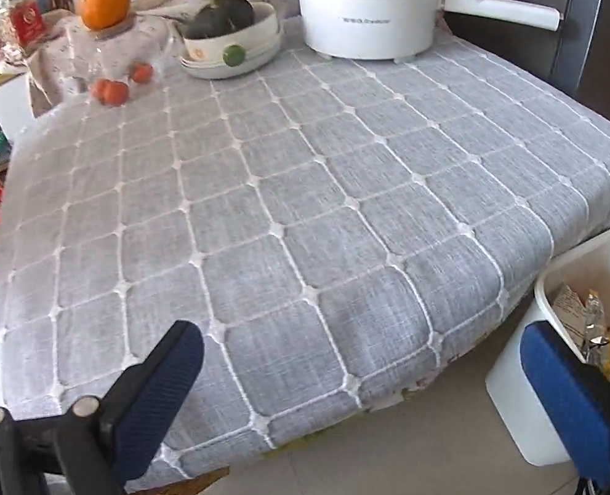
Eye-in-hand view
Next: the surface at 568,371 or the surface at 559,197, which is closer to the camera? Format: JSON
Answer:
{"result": "surface at 568,371"}
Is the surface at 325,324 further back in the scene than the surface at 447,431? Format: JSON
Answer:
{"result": false}
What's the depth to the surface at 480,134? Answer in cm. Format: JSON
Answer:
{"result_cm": 37.6}
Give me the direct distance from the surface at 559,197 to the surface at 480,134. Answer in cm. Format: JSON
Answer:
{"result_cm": 12.0}
